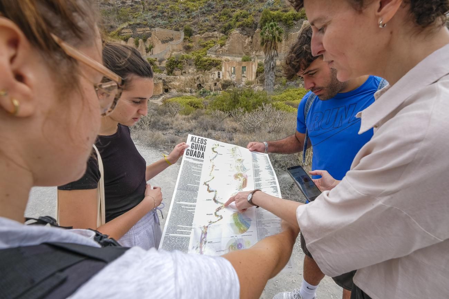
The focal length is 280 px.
Query: Figure out whether the blue athletic shirt at x=336, y=128 or the spot at x=184, y=226 is nearer the camera.
Result: the spot at x=184, y=226
Query: Tell me which of the black shorts at x=338, y=279 and the spot at x=407, y=149 sits nearer to the lens.
Result: the spot at x=407, y=149
Query: depth from camera for the spot at x=27, y=76
Result: ~18.2 inches
Query: Quick one: depth of the spot at x=58, y=56?
Result: ~19.3 inches
Query: Estimate the true distance between the spot at x=27, y=76 and the black shorts at x=338, y=279.
Result: ~45.1 inches
Query: Between the blue athletic shirt at x=336, y=128 and the spot at x=407, y=149, what's the distance?
Result: ~26.6 inches
Query: Can you estimate how far the spot at x=58, y=56 is from the spot at x=184, y=226?
Result: ~27.8 inches
